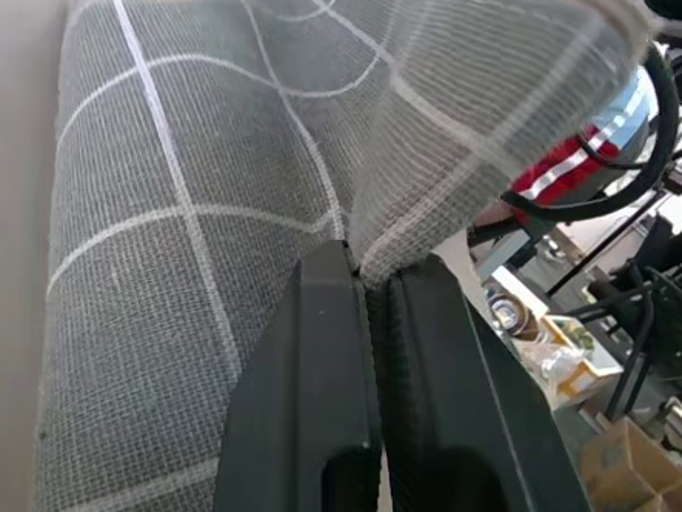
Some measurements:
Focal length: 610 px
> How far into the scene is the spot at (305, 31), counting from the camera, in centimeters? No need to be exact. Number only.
15
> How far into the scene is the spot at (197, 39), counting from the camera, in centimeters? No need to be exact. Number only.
15
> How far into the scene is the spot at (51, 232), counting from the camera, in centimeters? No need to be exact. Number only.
11
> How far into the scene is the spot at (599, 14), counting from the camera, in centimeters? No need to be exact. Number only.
7
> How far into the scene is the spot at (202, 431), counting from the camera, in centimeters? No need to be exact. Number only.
9
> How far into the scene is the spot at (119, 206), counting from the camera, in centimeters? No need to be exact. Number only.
11
